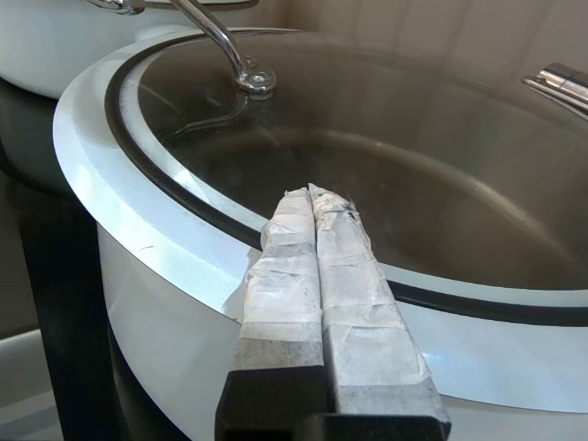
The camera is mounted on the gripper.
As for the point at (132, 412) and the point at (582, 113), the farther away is the point at (582, 113).
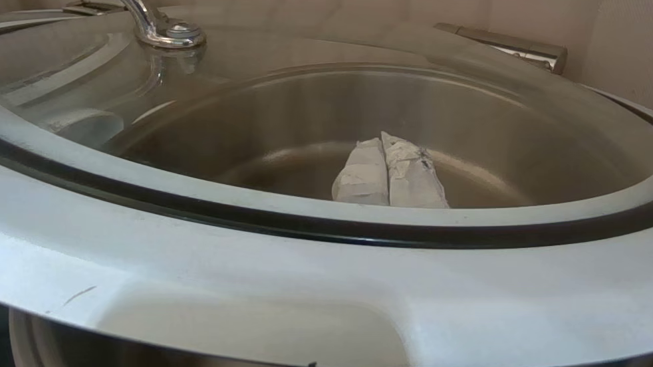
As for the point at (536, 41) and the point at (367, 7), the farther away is the point at (367, 7).
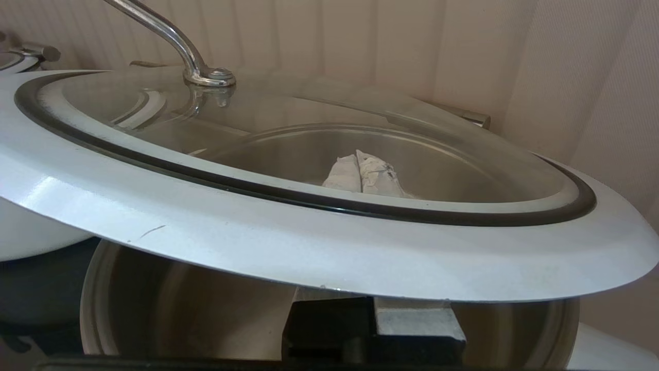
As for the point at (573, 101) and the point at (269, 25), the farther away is the point at (269, 25).
